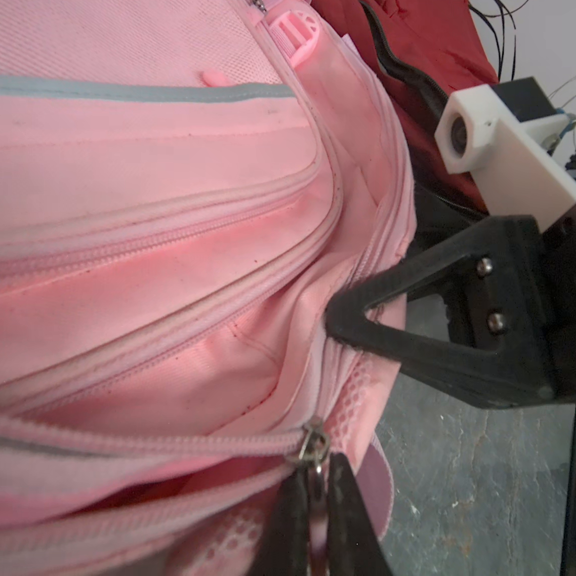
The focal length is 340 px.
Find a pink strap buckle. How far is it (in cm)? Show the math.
Location: (294, 30)
Endpoints: (283, 13), (311, 52)
Size in pixels = √((311 − 283)² + (52 − 13)²) = 48 px
Real size ≈ 3.1 cm
Depth = focal length × real size ÷ size in pixels = 340 × 3.1 ÷ 48 = 22.0 cm
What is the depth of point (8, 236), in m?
0.082
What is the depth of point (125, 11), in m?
0.139
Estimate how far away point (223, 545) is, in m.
0.081
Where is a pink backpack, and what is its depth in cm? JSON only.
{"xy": [122, 167], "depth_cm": 10.6}
